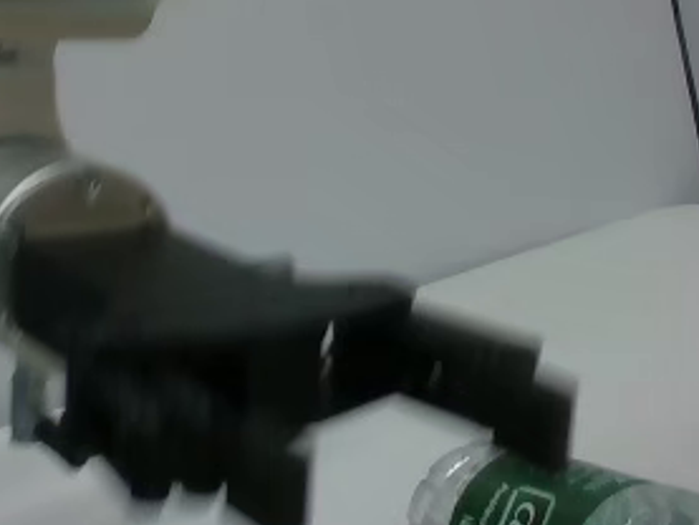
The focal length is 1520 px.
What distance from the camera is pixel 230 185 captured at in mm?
899

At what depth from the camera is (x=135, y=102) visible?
87.3 cm

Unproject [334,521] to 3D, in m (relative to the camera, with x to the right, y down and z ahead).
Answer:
(-0.006, 0.104, 0.619)

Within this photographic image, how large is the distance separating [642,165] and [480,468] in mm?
531

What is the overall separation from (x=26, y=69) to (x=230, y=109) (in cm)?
48.5

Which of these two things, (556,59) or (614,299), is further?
(556,59)

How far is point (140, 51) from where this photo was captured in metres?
0.87

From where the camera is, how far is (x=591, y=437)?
0.64 metres

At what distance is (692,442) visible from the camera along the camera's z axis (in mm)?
610

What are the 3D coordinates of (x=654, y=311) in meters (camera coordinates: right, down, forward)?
(0.155, 0.025, 0.781)

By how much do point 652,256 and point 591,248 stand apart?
0.06 metres

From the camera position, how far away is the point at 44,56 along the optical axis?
0.40 m

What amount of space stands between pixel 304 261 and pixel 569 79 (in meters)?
0.20

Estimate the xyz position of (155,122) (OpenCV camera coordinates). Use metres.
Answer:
(-0.112, -0.081, 0.879)

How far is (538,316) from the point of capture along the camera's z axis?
0.82 metres

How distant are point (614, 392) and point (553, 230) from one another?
29.1 cm

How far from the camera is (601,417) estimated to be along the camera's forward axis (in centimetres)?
66.0

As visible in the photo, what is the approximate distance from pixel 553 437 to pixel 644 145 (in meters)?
0.66

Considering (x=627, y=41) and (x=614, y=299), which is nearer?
(x=614, y=299)

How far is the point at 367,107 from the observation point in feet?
3.00
